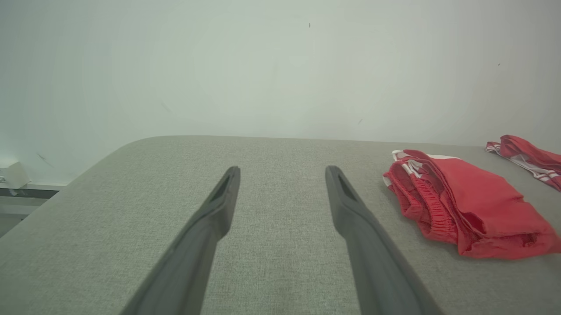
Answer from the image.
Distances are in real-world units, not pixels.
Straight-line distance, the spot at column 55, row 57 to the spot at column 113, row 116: 8 in.
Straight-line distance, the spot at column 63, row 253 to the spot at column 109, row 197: 4 in.
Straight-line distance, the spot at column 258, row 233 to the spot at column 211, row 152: 9 in.
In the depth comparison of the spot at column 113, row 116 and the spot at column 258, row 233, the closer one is the spot at column 258, row 233.
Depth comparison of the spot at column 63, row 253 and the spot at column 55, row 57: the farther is the spot at column 55, row 57.
